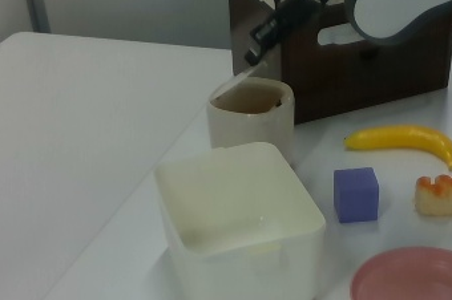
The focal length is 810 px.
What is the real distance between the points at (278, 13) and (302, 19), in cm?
3.6
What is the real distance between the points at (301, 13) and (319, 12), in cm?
2.9
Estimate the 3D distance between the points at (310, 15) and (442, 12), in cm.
23.0
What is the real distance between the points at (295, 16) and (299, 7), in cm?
1.7
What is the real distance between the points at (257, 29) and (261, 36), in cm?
1.2
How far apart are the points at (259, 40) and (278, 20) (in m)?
0.04
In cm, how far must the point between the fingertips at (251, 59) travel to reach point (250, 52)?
2.4
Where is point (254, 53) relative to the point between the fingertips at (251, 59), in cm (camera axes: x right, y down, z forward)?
0.3, -0.3, -2.6
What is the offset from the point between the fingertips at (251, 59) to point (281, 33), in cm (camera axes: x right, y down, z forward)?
4.1, -2.0, -8.1
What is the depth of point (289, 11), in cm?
115.1
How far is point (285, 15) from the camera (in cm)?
115.8
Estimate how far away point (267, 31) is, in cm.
117.7
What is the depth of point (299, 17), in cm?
115.4
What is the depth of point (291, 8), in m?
1.15
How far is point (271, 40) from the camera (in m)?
1.22
